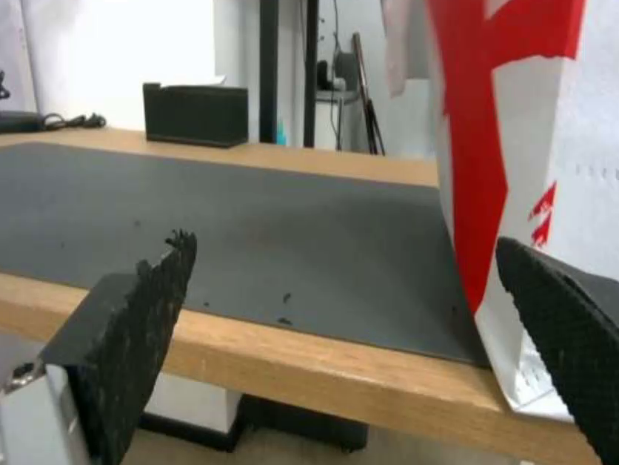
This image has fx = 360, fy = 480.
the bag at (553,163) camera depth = 17 cm
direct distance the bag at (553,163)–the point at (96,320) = 19 cm
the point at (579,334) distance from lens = 9 cm
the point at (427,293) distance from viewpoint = 30 cm
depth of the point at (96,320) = 8 cm
